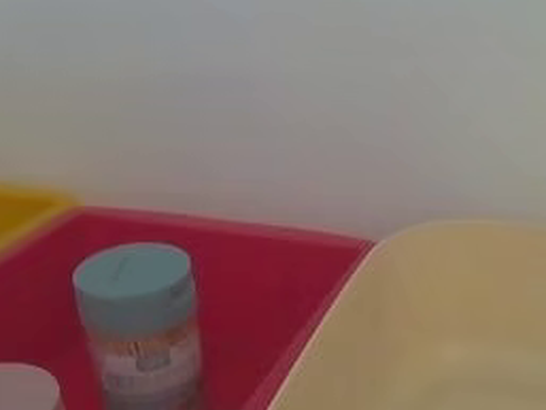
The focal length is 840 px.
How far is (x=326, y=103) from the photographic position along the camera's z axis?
1.438 feet

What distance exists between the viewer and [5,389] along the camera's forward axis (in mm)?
279

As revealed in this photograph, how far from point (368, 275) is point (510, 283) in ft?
0.249

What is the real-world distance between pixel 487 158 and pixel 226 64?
148 mm

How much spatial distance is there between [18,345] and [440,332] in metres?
0.207

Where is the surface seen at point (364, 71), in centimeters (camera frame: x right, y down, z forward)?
(4.7, -6.7, 42.2)

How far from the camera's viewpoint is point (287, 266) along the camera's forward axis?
1.373 ft

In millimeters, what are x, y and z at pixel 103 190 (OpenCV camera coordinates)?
(-100, -8, 526)

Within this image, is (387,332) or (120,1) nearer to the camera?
(387,332)

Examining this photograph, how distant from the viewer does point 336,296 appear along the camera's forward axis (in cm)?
35.4

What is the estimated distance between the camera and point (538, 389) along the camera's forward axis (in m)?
0.380

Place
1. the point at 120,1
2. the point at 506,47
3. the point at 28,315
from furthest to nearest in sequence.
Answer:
1. the point at 120,1
2. the point at 28,315
3. the point at 506,47

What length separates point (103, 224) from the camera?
45.9 centimetres

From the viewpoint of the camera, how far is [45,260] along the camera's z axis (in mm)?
440

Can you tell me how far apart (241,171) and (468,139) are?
133mm

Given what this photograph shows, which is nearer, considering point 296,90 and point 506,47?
point 506,47

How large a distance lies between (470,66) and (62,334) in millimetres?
251

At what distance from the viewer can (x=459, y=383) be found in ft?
1.291

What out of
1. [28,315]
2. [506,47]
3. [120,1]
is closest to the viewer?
[506,47]

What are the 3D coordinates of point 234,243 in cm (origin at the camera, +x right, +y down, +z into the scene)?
(-1.8, 2.0, 42.7)

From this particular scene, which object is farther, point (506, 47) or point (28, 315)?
point (28, 315)

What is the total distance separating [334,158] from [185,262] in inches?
4.65

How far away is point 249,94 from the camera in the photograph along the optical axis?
1.501 feet
